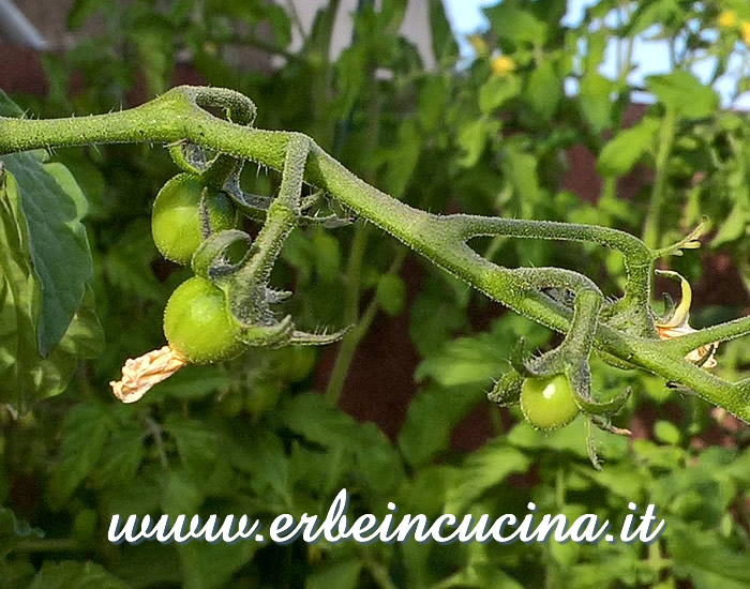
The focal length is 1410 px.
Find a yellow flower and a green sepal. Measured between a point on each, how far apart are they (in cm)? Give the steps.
Yellow flower: pixel (684, 327), depth ≈ 17.3 cm
Green sepal: pixel (219, 255), depth ≈ 15.7 cm
Difference across the image ≈ 5.6 cm
Depth difference = 17.3 - 15.7 = 1.6 cm
Distance = sqrt(difference across the image^2 + depth difference^2) = sqrt(5.6^2 + 1.6^2) = 5.8 cm
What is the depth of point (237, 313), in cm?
15.5
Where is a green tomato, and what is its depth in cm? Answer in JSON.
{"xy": [186, 216], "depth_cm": 16.8}
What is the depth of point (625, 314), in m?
0.162
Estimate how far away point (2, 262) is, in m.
0.197
